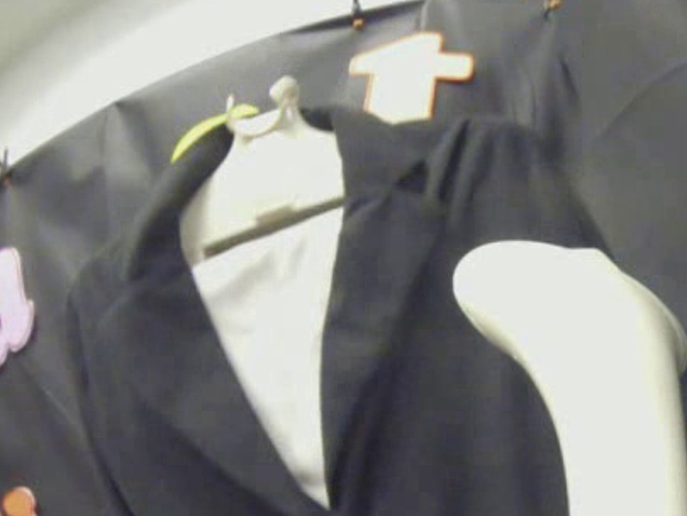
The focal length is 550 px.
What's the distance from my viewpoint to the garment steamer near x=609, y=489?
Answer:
About 0.101 metres
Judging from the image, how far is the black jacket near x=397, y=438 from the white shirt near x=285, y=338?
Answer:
About 0.105 metres
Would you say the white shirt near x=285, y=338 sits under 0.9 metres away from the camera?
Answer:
Yes
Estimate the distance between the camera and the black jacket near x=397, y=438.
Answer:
About 0.319 metres
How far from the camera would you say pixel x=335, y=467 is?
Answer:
About 0.319 metres
